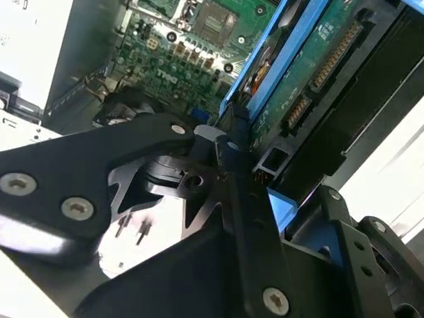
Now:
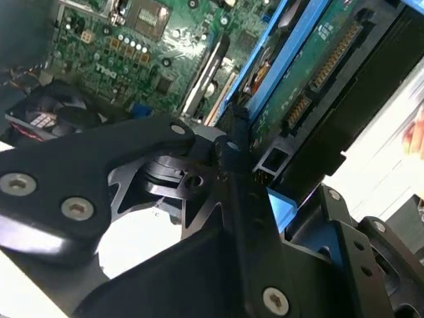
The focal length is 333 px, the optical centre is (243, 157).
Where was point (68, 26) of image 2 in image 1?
[135, 32]
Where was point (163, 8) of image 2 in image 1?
[230, 15]
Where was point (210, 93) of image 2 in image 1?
hidden
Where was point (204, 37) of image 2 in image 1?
hidden
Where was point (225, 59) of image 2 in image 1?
hidden
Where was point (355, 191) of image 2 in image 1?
[401, 195]
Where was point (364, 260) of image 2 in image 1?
on the gripper
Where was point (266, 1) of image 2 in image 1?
hidden
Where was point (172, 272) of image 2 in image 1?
on the gripper
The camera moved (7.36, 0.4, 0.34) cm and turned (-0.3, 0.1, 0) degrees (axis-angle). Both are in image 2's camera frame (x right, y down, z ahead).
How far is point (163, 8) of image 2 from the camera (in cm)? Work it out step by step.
Same point in image 1: (230, 15)
Lens distortion: small
Without the rotation = (230, 15) rotated by (0.3, -0.1, 0) degrees = (229, 13)
Parallax in x = 229 - 163 = 66 px
Pixels from centre = 229 - 243 = -14 px
Depth = (focal length * move right - pixels from centre * move ahead) / parallax = (333 * 7.36 - (-14) * 0.34) / 66 = (2450.88 - (-4.76)) / 66 = 2455.64 / 66 = 37.2 cm
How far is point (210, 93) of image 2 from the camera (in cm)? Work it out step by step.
Same point in image 1: hidden, so can't triangulate
Estimated depth ≈ 40.9 cm
